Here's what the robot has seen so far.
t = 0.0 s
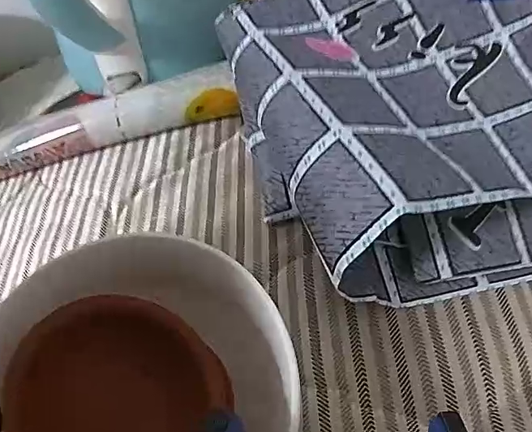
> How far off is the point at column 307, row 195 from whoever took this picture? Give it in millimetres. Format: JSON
{"result_mm": 181}
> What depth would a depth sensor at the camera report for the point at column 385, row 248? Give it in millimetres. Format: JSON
{"result_mm": 205}
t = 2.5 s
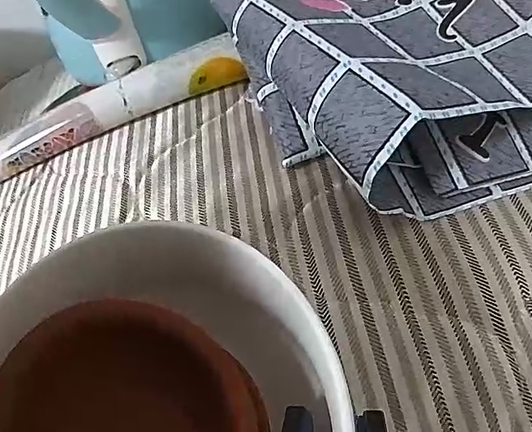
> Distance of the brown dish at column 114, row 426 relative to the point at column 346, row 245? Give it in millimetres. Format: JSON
{"result_mm": 127}
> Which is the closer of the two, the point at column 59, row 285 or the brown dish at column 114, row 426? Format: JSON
{"result": "brown dish at column 114, row 426"}
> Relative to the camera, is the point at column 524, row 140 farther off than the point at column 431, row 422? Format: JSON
{"result": true}
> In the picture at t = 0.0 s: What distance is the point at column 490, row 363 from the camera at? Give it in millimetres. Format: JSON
{"result_mm": 170}
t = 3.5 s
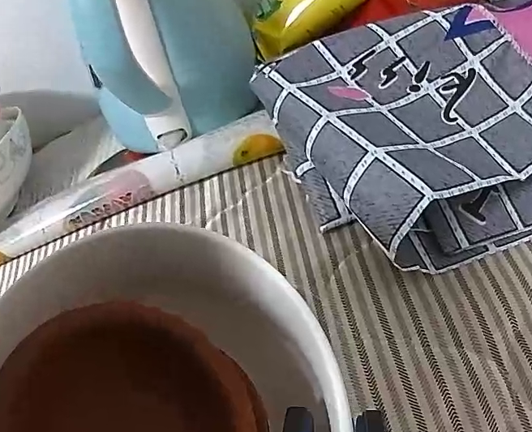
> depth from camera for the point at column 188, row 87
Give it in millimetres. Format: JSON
{"result_mm": 369}
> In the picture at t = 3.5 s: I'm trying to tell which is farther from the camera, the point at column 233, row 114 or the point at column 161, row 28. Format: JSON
{"result": "point at column 233, row 114"}
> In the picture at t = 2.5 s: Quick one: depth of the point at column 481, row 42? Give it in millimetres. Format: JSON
{"result_mm": 227}
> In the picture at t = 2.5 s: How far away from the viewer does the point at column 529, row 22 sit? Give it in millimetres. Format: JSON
{"result_mm": 224}
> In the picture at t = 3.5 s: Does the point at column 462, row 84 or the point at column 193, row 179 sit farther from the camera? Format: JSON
{"result": "point at column 193, row 179"}
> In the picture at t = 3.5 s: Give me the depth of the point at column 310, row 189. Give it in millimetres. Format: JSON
{"result_mm": 305}
